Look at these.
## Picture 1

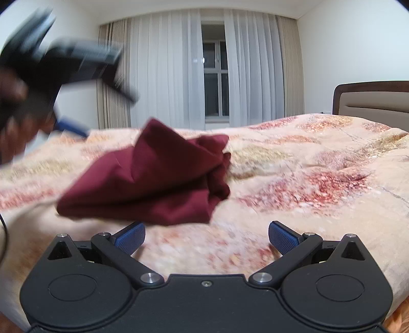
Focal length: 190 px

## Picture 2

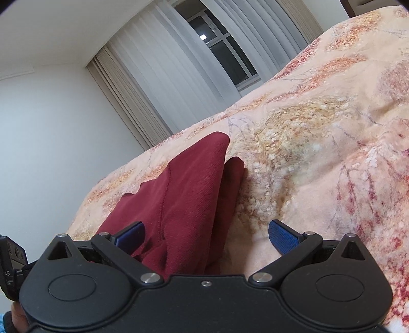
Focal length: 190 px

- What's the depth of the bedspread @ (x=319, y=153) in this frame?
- 0.150 m
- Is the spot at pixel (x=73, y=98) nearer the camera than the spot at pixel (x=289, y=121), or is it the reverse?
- the spot at pixel (x=289, y=121)
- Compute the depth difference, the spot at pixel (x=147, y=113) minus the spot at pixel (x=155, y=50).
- 0.425 m
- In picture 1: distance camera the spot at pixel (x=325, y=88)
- 1.950 m
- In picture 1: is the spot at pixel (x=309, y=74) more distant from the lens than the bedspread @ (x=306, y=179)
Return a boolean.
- true
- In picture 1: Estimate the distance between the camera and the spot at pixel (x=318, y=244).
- 0.076 m
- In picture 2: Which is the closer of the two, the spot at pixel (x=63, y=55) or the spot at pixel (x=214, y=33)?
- the spot at pixel (x=63, y=55)
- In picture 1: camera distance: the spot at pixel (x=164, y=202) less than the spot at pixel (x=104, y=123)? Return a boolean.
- true
